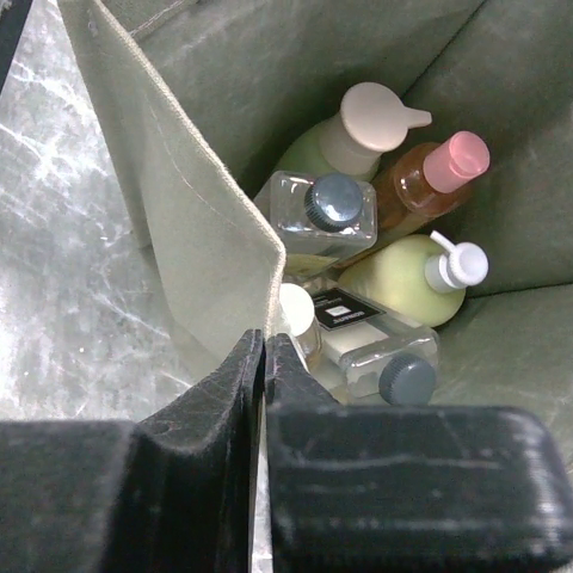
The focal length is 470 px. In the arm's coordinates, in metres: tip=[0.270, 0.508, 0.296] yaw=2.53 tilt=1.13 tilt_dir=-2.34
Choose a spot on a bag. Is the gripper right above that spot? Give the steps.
Bag: at (207, 86)
Spot straight below the gripper: (182, 370)
Error right in the image ≈ -0.015 m (as if seen from straight overhead; perspective puts the point's pixel right of the landing spot)
Error up in the image ≈ 0.145 m
Image right, in the arm's axes = (cos(yaw), sin(yaw)) = (cos(2.53), sin(2.53)) = (-0.819, 0.574)
Image up, in the arm's axes = (-sin(yaw), cos(yaw)) = (-0.574, -0.819)
Move = error right × image right + error up × image up = -0.015 × (-0.819, 0.574) + 0.145 × (-0.574, -0.819) = (-0.071, -0.127) m
New position = tip + move = (0.270, 0.508) + (-0.071, -0.127) = (0.199, 0.381) m
Distance to move = √((-0.071)² + (-0.127)²) = 0.145 m
Lined up (within 0.02 m)? 0.145 ≥ 0.02, so no
